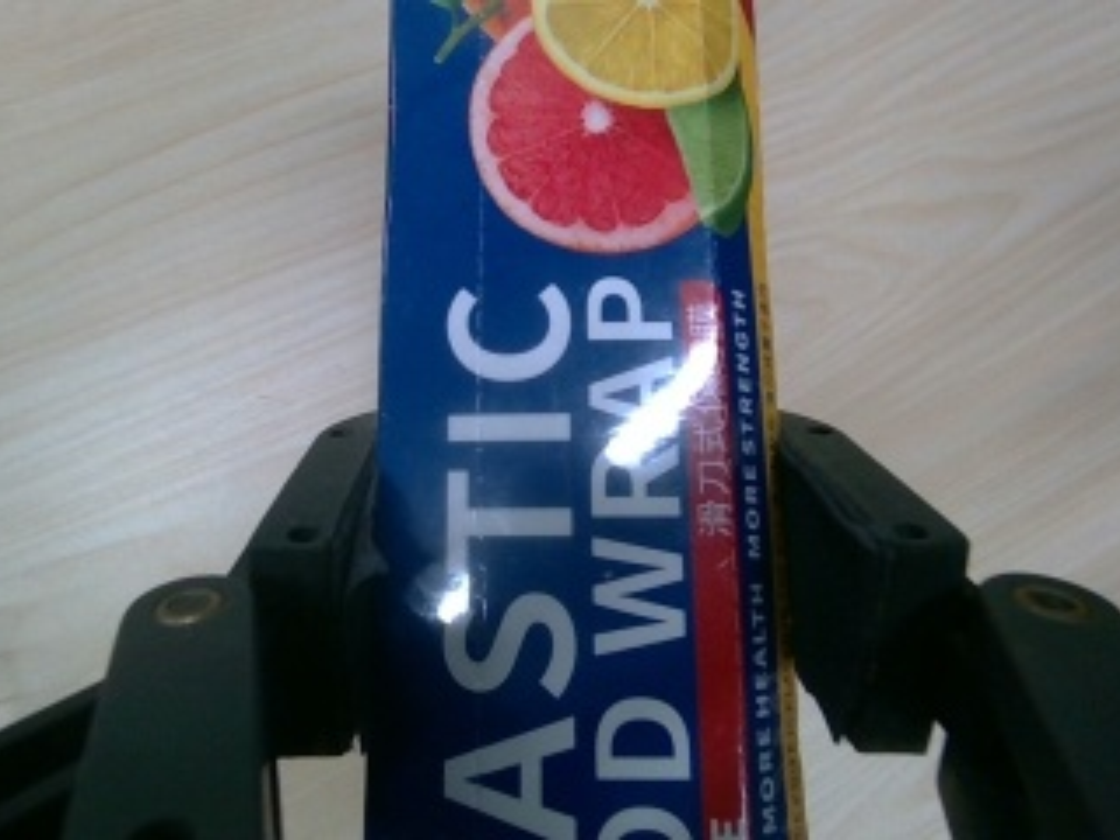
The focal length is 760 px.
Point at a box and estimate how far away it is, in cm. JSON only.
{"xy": [586, 715], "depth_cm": 7.0}
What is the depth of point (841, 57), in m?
0.279
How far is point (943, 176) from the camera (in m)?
0.281
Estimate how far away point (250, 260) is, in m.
0.239
